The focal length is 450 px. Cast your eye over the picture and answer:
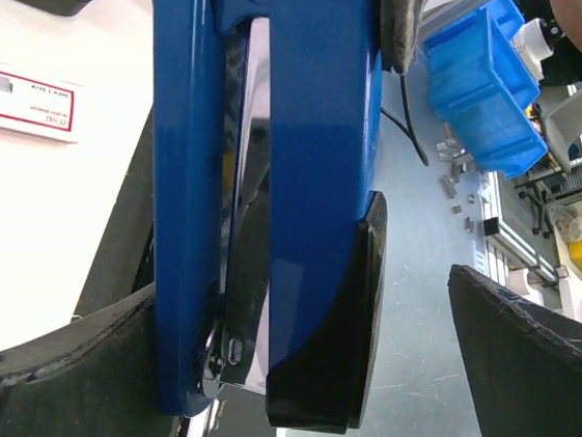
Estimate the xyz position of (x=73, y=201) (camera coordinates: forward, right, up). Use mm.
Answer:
(285, -132, 10)

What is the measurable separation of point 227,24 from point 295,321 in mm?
65

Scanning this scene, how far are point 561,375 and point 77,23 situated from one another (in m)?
0.356

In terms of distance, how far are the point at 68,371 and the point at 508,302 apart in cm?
9.1

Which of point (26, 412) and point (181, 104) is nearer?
point (26, 412)

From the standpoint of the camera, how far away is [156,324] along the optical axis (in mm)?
111

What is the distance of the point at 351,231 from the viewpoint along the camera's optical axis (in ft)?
0.306

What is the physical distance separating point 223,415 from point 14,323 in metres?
0.138

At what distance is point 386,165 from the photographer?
1.789 ft

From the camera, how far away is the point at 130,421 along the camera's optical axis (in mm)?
98

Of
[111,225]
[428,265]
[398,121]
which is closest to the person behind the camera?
[111,225]

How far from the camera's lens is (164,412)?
112 mm

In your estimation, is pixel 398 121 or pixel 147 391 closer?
pixel 147 391

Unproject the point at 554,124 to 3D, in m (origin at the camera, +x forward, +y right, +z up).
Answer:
(3.101, 1.925, 0.692)

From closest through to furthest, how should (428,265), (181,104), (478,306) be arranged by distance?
(181,104) → (478,306) → (428,265)

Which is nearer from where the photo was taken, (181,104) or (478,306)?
(181,104)

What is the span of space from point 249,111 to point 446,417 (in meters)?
0.488

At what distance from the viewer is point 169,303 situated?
4.11 inches

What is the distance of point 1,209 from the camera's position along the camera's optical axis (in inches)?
10.14

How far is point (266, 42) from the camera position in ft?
0.302

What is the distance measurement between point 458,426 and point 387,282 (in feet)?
0.621

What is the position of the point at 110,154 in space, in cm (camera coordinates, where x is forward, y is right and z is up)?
(31.1, -12.0, 4.3)

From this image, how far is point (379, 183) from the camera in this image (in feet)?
1.714
